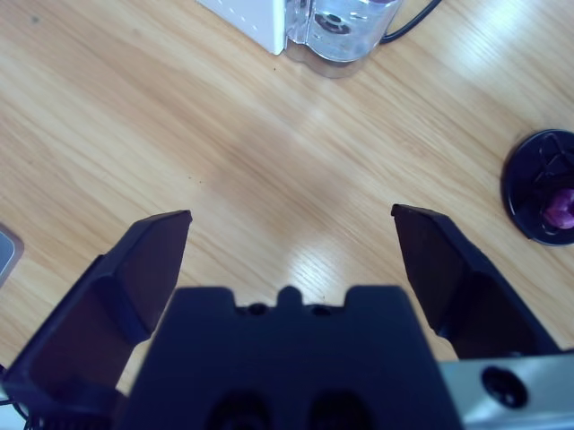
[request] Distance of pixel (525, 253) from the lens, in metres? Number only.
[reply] 0.252
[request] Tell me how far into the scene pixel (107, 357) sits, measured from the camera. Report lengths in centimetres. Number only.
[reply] 7.4
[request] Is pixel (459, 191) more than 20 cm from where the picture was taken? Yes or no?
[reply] Yes.
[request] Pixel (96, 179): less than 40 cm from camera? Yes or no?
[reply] Yes.
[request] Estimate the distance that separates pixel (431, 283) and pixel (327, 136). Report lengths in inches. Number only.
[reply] 7.2
